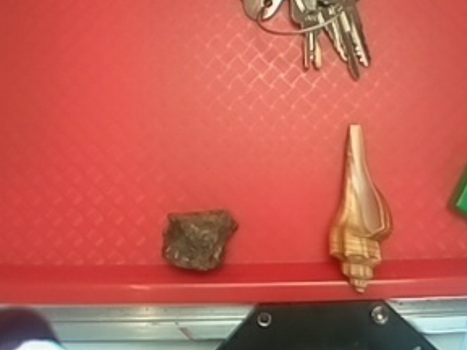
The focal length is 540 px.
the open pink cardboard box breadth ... not in the image
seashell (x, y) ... x=355, y=208
